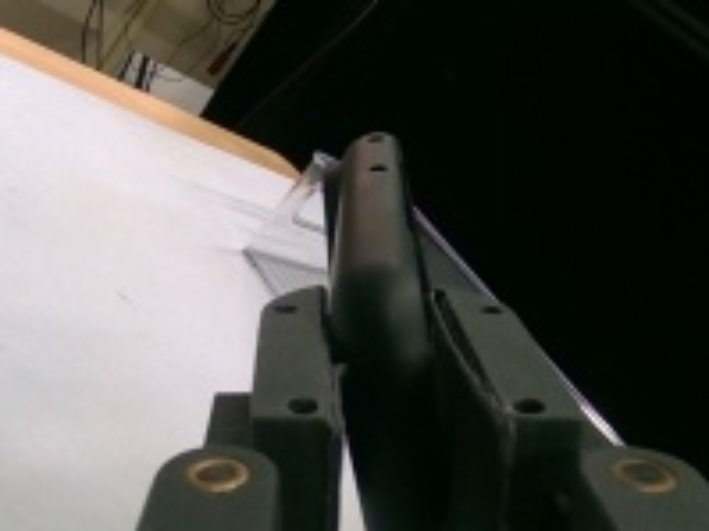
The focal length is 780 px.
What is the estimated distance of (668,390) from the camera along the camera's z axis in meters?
1.196

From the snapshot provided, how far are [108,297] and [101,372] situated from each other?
0.164ft

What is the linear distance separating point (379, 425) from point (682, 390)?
3.955 ft

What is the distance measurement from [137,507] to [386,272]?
0.176 metres

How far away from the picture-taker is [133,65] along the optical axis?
172.5 cm

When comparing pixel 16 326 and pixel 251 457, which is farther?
pixel 16 326

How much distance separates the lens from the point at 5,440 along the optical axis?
0.726ft

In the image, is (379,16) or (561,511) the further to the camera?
(379,16)

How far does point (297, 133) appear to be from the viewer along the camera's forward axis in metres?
1.606

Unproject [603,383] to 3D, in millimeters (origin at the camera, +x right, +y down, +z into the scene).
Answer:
(395, 189, 1254)

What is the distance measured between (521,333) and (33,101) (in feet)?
1.271

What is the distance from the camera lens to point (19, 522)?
0.202 meters

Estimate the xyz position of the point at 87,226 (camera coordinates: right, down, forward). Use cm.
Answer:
(-12.5, -1.8, 35.4)

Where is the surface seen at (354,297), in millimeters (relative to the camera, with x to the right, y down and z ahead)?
(0, 4, 97)

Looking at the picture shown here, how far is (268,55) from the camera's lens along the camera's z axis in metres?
1.571

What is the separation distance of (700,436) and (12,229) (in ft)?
3.617

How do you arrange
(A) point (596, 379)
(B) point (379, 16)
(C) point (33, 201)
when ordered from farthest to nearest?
(B) point (379, 16) > (A) point (596, 379) > (C) point (33, 201)

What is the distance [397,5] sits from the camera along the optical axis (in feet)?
4.987

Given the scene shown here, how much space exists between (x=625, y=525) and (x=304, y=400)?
0.110ft

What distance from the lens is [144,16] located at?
1650 mm

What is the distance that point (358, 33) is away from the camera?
1.535 metres

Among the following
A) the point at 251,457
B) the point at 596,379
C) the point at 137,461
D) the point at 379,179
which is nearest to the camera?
the point at 251,457

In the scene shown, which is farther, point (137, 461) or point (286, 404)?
point (137, 461)
